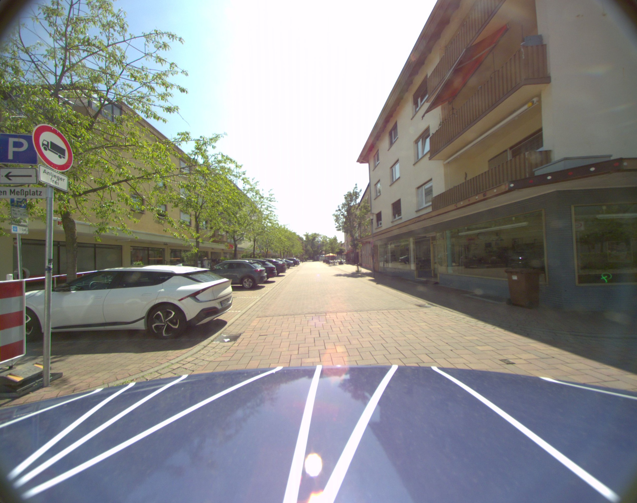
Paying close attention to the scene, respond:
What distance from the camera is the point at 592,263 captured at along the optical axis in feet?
30.7

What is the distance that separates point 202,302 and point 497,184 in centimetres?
891

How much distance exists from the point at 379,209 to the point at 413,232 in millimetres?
7059

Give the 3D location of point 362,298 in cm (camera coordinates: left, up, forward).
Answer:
(-175, -183, 915)

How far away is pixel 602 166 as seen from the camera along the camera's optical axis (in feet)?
16.5

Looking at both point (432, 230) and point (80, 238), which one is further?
point (80, 238)

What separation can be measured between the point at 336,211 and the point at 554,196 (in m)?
18.9

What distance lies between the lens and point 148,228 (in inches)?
713

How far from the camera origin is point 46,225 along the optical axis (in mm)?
8876

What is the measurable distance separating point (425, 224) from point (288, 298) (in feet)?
25.1

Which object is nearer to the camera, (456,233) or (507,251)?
(456,233)

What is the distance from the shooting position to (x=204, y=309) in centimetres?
484

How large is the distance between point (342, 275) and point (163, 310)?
1676cm

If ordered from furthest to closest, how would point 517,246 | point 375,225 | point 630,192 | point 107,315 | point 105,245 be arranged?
point 375,225, point 105,245, point 517,246, point 630,192, point 107,315

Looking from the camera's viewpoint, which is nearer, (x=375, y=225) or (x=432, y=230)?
(x=432, y=230)

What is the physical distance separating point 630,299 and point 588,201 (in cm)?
270

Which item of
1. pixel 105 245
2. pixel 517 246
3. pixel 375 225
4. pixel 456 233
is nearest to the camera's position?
pixel 456 233

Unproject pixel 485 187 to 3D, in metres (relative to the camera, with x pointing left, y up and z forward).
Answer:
(-5.47, 2.19, 7.38)

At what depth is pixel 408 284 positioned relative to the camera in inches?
491

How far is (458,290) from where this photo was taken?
9742mm

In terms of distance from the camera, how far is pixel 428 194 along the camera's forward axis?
1271 centimetres

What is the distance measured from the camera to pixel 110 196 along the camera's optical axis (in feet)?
18.2

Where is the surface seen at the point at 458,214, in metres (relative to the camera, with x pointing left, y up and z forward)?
(-5.30, 1.49, 8.52)
